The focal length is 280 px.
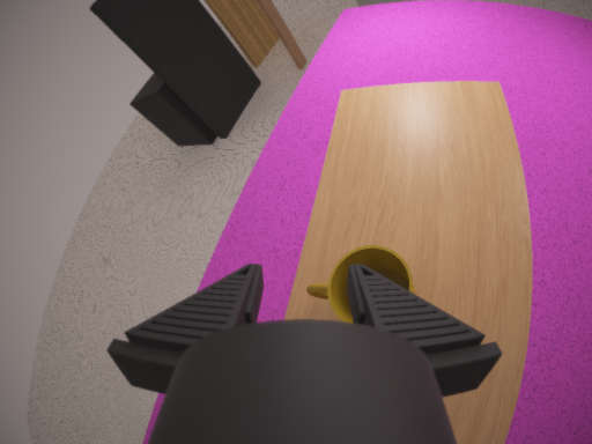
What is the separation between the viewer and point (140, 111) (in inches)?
79.55

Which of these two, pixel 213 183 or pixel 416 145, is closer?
pixel 416 145

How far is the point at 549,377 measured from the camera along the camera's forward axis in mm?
176

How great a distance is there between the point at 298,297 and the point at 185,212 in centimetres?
181.2

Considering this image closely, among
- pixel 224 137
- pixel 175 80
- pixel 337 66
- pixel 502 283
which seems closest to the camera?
pixel 502 283

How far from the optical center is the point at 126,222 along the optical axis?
238.0 cm

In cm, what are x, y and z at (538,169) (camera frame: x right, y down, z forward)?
(33.7, -7.3, 27.4)

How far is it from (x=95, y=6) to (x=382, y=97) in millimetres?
1789

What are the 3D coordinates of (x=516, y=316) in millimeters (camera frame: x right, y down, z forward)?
(248, 106, 228)

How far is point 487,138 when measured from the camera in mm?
328

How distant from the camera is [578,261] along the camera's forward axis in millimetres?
206

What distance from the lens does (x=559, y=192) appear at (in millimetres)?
248

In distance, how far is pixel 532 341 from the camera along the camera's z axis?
0.206 metres

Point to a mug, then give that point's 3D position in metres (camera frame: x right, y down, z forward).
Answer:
(372, 260), at (0.085, 0.043, 0.294)

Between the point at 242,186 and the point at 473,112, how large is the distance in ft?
5.144

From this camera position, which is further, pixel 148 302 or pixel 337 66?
pixel 148 302

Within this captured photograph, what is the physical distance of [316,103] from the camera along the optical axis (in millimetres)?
521

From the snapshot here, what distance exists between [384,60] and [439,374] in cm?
59.7
